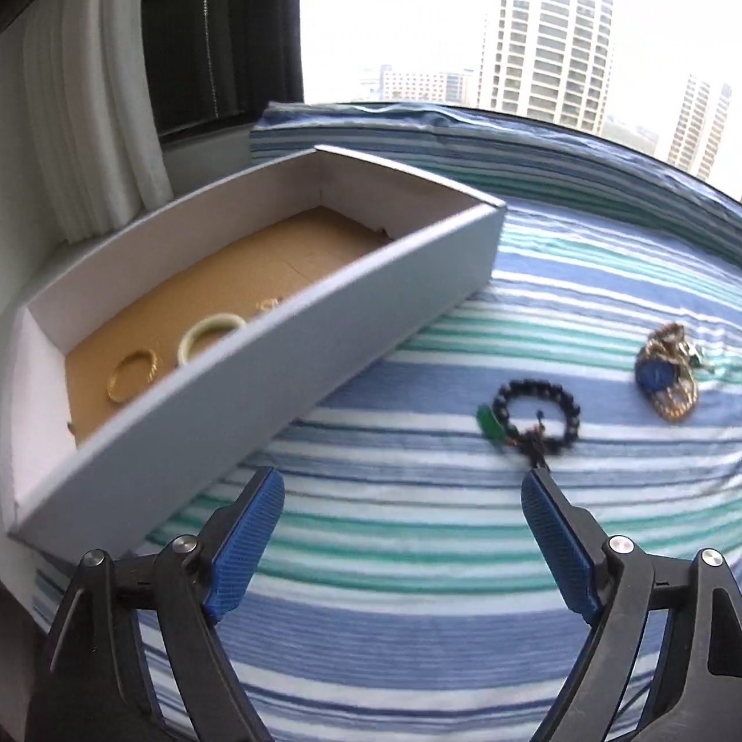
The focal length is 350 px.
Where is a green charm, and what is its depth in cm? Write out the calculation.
Pixel: (490, 426)
Edges: (478, 408), (500, 441)
Apparent size = sqrt((500 - 478)**2 + (441 - 408)**2) = 40 px
True size ~ 3.1 cm
Distance = focal length * true size / apparent size = 350 * 3.1 / 40 = 27.1 cm
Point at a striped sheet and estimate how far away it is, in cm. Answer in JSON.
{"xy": [402, 609], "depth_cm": 18.2}
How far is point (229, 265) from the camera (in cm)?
39.1
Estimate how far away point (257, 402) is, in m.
0.216
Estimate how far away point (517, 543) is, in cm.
20.9
